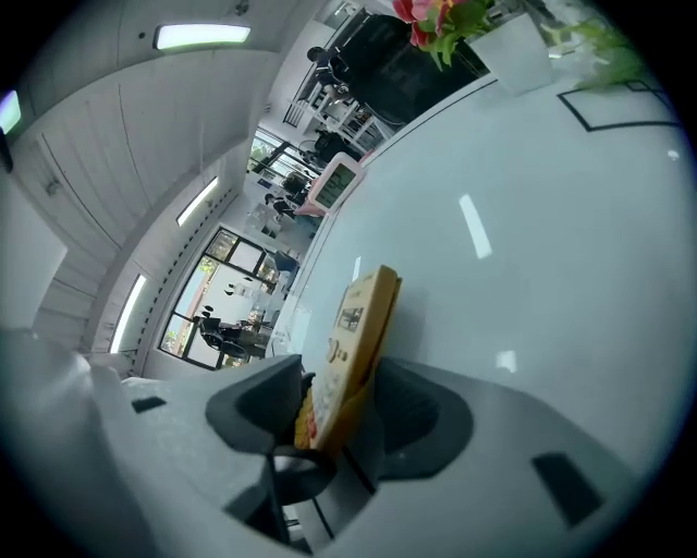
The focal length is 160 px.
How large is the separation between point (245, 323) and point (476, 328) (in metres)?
4.500

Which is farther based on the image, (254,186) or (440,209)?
(254,186)

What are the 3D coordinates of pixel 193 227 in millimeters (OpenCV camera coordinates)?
(-3463, -1211, 3004)

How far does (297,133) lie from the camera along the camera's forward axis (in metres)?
3.051

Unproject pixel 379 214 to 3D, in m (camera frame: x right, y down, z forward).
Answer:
(0.050, -0.083, 0.201)

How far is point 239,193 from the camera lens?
3.869 m

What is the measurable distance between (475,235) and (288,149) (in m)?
4.703

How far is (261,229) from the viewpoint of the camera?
405.5 cm

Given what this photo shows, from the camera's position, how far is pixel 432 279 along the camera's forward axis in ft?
0.330

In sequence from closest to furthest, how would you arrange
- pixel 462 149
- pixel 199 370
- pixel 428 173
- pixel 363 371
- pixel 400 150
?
1. pixel 363 371
2. pixel 462 149
3. pixel 428 173
4. pixel 400 150
5. pixel 199 370

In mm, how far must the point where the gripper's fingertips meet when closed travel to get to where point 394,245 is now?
112

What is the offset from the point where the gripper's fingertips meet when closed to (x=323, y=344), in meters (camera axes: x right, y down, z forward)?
(-0.013, 0.025, 0.079)

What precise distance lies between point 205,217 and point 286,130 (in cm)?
294.0

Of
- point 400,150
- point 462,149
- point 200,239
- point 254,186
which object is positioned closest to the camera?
point 462,149

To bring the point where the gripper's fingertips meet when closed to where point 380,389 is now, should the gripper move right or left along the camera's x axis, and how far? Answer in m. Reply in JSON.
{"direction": "right", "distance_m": 0.030}

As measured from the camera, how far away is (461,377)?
6.4cm

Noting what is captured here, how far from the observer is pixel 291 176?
3.617 metres

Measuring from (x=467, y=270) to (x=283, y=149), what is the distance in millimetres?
4736

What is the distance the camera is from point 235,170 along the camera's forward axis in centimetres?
314.6

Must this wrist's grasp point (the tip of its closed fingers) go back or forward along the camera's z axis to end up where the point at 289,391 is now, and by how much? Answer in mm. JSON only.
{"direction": "back", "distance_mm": 29}

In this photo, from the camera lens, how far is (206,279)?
348.5 centimetres

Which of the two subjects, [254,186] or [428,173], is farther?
[254,186]

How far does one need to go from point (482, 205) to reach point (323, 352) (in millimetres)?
198

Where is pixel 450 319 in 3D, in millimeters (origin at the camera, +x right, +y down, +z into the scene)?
(61, 23, 80)

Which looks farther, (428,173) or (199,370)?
(199,370)

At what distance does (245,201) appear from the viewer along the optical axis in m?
3.945

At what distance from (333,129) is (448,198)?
2979 millimetres
